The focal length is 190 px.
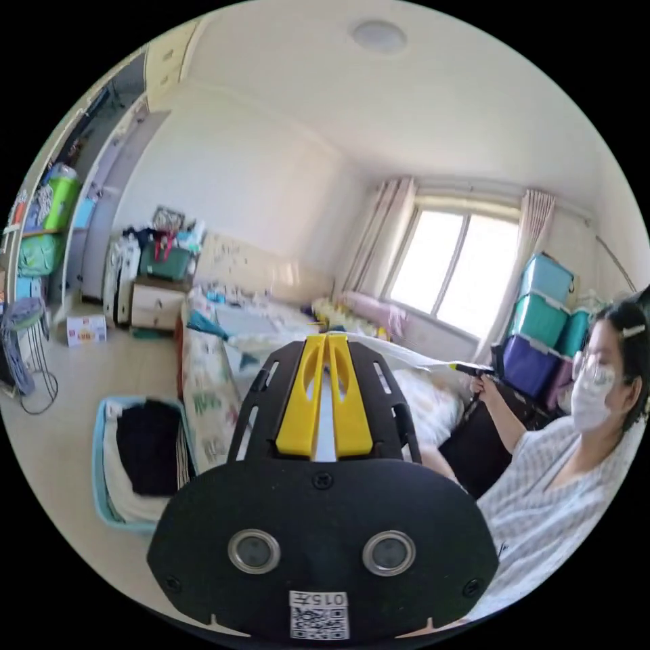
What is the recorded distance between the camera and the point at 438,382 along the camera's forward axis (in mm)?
1555

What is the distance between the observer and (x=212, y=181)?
132.8 cm

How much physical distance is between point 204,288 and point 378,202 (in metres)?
2.43

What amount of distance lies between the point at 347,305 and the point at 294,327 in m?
0.71

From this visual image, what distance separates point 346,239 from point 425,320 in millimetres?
1708

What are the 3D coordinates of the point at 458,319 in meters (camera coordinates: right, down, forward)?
(1.367, -0.122, 1.707)

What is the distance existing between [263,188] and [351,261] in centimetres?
146.8

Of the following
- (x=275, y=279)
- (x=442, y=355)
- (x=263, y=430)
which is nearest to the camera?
(x=263, y=430)

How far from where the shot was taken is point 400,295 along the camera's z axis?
2.28 metres

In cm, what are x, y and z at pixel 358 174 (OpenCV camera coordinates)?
(46.4, -231.8, 222.9)

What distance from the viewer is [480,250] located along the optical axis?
5.100ft

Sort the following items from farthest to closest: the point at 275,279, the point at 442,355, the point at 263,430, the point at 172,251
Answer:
the point at 275,279, the point at 442,355, the point at 172,251, the point at 263,430

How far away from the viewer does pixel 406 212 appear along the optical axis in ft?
6.69

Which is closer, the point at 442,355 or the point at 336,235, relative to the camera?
the point at 442,355

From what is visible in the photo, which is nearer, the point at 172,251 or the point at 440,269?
the point at 172,251

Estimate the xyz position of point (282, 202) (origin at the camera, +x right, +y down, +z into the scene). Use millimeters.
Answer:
(-520, -1500, 1883)

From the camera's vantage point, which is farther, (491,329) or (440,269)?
(440,269)

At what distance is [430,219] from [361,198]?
1.09 meters

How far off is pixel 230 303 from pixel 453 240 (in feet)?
8.10

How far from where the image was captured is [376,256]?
2.23 metres

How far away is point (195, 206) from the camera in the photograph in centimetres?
136.1

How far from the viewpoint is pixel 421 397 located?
1109 millimetres

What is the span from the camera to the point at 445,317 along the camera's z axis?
1.82m
